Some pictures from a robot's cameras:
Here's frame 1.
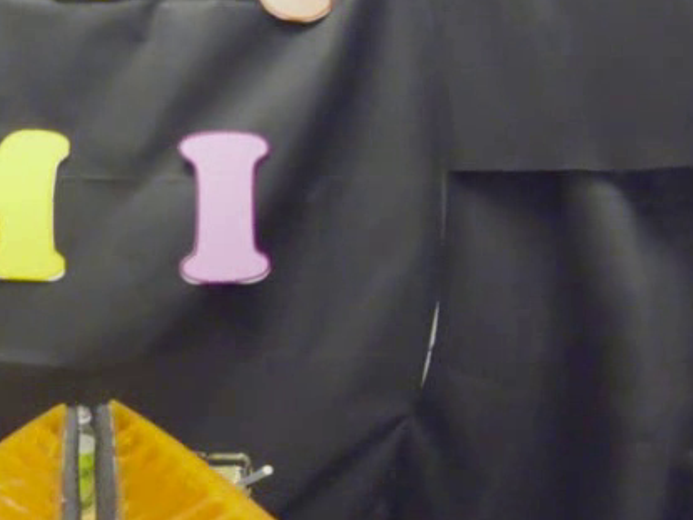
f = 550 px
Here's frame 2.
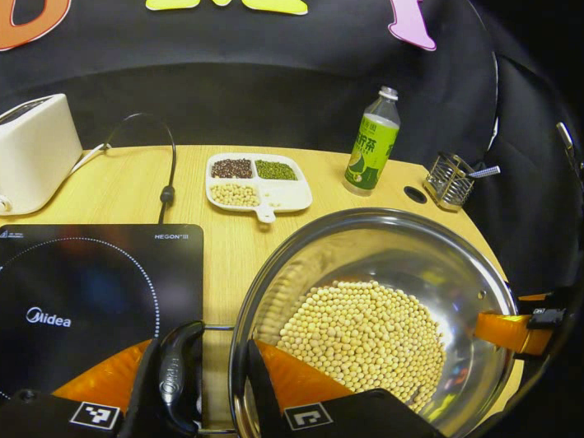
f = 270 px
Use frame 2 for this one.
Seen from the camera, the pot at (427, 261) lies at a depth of 243mm.
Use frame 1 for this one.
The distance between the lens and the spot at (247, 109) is 951mm.
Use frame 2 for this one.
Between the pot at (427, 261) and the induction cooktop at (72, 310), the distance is 328mm.
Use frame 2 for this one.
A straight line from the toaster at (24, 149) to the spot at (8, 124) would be 50mm long.
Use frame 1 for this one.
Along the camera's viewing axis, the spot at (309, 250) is 1033mm out.
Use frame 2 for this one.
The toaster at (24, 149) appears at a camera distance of 197mm.
